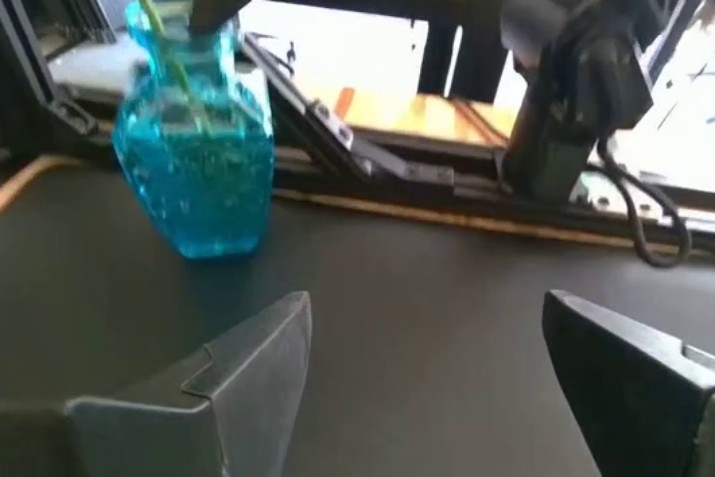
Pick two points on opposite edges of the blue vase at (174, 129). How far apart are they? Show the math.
True size ~ 6.9 cm
Opposite edges: (114, 134), (271, 122)
Apparent size = sqrt((271 - 114)**2 + (134 - 122)**2) = 157 px
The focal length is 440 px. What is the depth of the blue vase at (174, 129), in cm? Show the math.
Distance = focal length * true size / apparent size = 440 * 6.9 / 157 = 19.3 cm
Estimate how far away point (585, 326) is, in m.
0.087
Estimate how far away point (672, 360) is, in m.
0.070
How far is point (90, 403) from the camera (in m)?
0.037
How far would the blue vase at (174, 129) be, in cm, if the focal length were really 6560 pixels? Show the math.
Distance = focal length * true size / apparent size = 6560 * 6.9 / 157 = 288.3 cm
